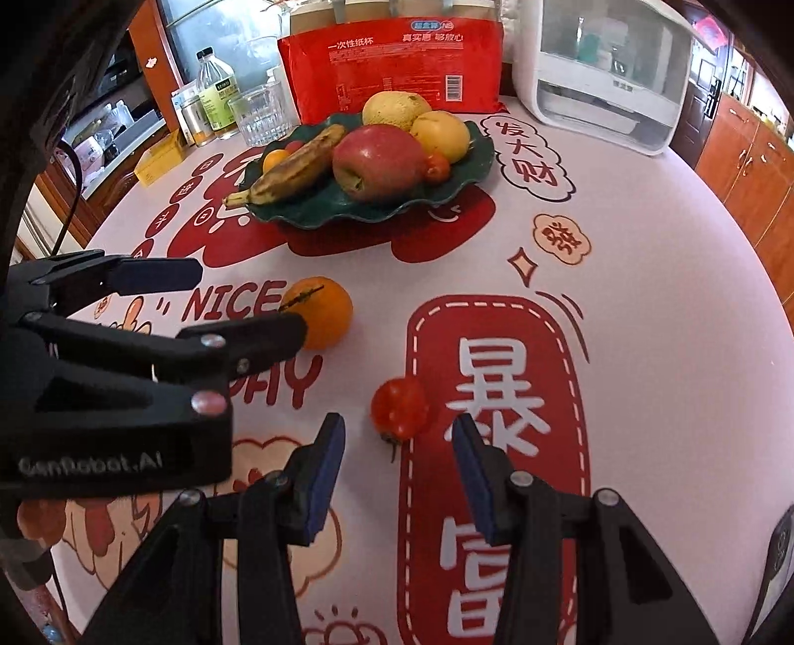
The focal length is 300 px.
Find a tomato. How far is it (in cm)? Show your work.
Pixel: (399, 407)
Endpoints: (386, 381), (413, 436)
Size in the image = sqrt((413 - 386)^2 + (436 - 381)^2) = 61 px
True size ≈ 2.7 cm
Depth = focal length * true size / size in the image = 300 * 2.7 / 61 = 13.3 cm
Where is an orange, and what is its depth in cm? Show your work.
Pixel: (323, 312)
Endpoints: (300, 280), (338, 342)
Size in the image = sqrt((338 - 300)^2 + (342 - 280)^2) = 73 px
True size ≈ 3.8 cm
Depth = focal length * true size / size in the image = 300 * 3.8 / 73 = 15.6 cm
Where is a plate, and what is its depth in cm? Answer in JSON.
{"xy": [476, 164], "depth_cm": 21.2}
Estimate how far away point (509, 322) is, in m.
0.166
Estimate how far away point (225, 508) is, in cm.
6.6
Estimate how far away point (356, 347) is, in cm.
16.7
